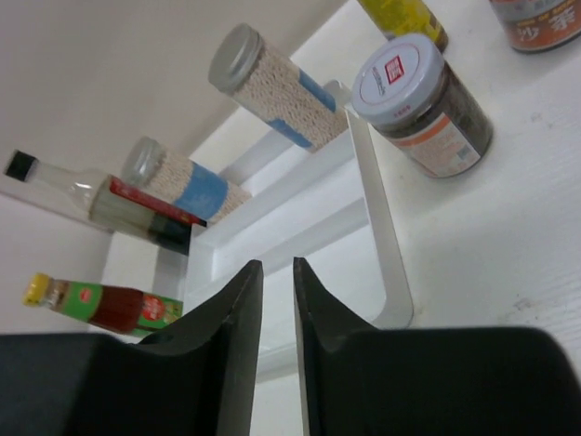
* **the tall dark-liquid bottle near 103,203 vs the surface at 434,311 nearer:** The surface at 434,311.
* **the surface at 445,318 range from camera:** 24 cm.
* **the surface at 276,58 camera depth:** 31 cm.
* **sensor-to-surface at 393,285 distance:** 26 cm.
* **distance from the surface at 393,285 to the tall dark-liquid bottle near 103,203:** 35 cm.
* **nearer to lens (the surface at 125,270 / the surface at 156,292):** The surface at 156,292.
